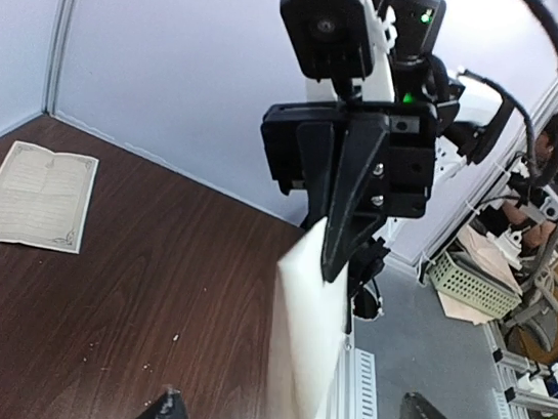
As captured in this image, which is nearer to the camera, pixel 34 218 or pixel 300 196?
pixel 34 218

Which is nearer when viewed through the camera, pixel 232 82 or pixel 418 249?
pixel 232 82

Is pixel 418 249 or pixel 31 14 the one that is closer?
pixel 31 14

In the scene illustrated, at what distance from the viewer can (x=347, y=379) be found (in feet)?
1.540

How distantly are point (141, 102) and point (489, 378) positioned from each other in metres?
0.982

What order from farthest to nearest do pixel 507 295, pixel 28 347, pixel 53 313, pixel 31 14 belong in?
pixel 507 295, pixel 31 14, pixel 53 313, pixel 28 347

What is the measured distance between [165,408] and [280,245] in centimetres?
59.0

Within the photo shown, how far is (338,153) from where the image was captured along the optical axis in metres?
0.174

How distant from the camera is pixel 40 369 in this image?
29.7 centimetres

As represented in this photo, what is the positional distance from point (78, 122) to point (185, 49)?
324 millimetres

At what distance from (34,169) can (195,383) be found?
47.4 centimetres

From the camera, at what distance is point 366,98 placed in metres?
0.188

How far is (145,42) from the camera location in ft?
2.075

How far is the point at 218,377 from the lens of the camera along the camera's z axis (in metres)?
0.396

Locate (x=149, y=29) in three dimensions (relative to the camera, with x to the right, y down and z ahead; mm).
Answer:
(-267, -375, 618)

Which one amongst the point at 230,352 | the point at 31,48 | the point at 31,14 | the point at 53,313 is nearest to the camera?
the point at 53,313

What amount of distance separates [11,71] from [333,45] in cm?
72.8

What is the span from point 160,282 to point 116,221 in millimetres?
138

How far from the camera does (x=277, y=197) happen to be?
30.77 inches

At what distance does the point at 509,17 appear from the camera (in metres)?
0.499

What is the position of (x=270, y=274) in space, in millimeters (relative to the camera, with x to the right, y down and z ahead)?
(-14, 112, 591)

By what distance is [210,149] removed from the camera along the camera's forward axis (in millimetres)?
740

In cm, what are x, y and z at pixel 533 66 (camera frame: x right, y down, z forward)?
(51.6, -30.5, 53.3)
